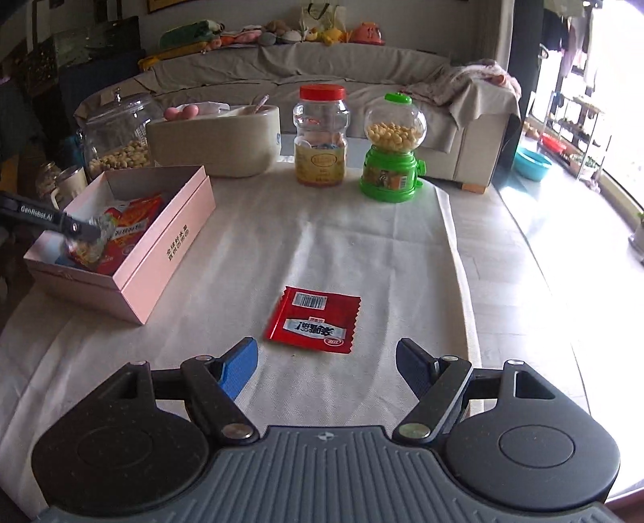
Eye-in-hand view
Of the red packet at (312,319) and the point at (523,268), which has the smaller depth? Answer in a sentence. Of the red packet at (312,319) and the point at (523,268), the lower depth value goes to the red packet at (312,319).
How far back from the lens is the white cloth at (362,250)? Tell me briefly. The depth of the white cloth at (362,250) is 13.4 inches.
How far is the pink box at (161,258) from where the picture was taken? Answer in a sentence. The estimated depth of the pink box at (161,258) from the camera is 10.9 inches.
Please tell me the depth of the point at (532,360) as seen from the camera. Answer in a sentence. From where the picture was taken, the point at (532,360) is about 31.0 inches away.
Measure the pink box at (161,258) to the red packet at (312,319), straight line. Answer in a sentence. In the real scene, the pink box at (161,258) and the red packet at (312,319) are separated by 6.7 inches, point to point.
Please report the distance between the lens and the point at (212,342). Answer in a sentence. From where the picture was taken, the point at (212,342) is about 9.8 inches away.
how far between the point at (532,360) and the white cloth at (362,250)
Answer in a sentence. Measured in 3D, the distance from the point at (532,360) to the white cloth at (362,250) is 33.1 inches.
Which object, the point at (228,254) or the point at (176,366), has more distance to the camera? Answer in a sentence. Between the point at (228,254) and the point at (176,366), the greater distance from the camera belongs to the point at (228,254).
